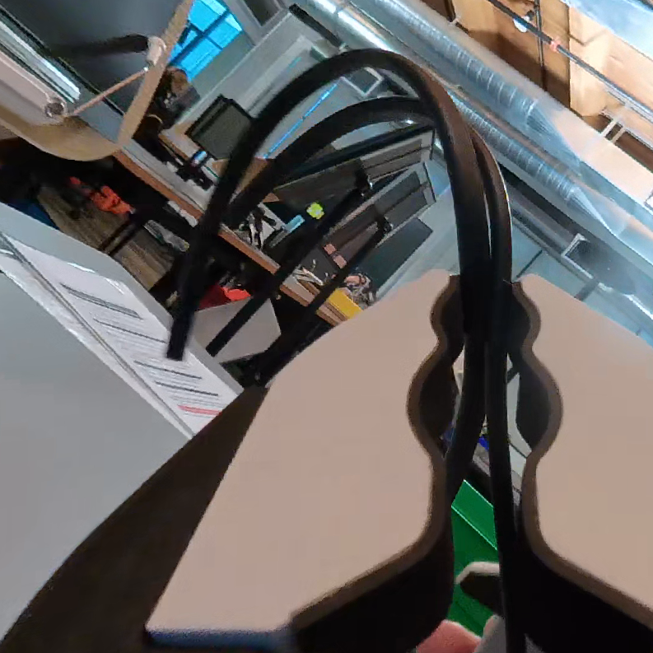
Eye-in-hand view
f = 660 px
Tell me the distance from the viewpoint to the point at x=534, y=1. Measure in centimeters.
469.6
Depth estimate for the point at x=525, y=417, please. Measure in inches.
3.9
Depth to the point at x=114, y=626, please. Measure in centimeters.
7.2
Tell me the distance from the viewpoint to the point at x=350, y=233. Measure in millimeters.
1601
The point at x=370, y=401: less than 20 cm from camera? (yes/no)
yes
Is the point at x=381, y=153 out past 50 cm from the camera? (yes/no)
yes
